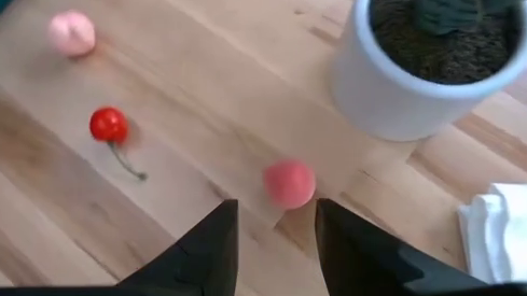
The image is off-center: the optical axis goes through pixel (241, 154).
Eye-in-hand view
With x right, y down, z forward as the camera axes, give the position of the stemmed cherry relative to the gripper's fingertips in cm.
(-10.4, -3.6, 12.2)
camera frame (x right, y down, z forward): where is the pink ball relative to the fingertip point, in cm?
(1.4, 0.0, 9.9)
